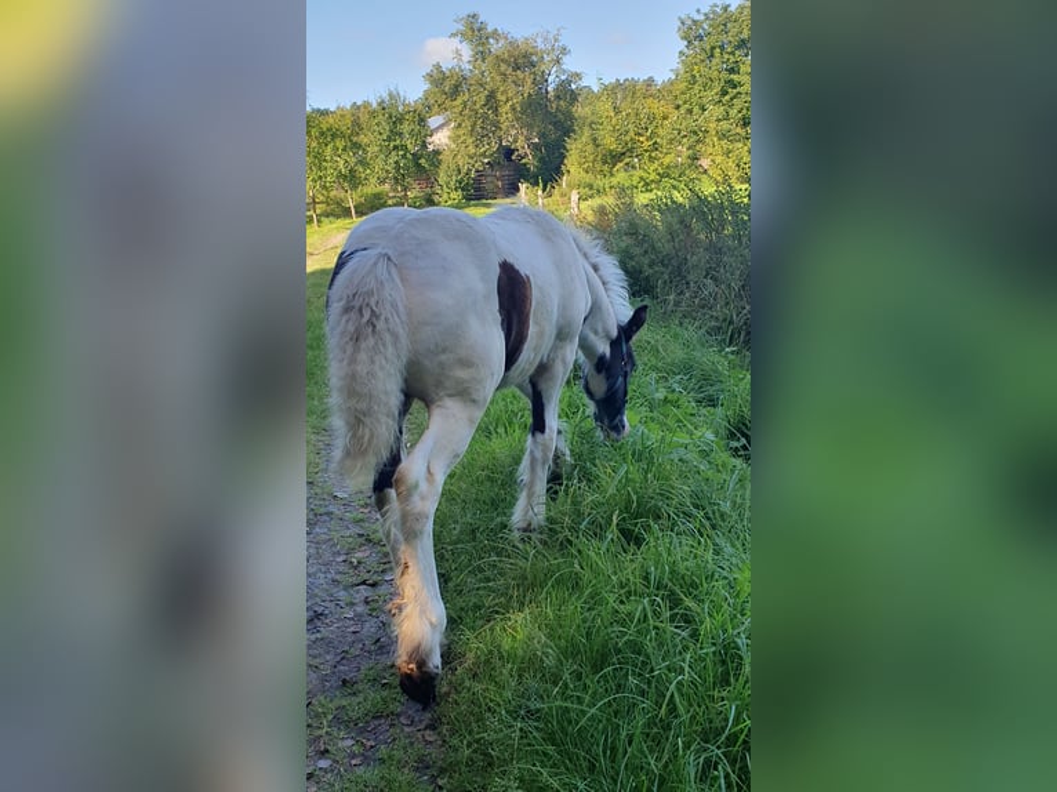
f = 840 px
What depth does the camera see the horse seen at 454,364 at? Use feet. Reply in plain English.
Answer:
The horse seen at 454,364 appears at a camera distance of 7.0 feet.
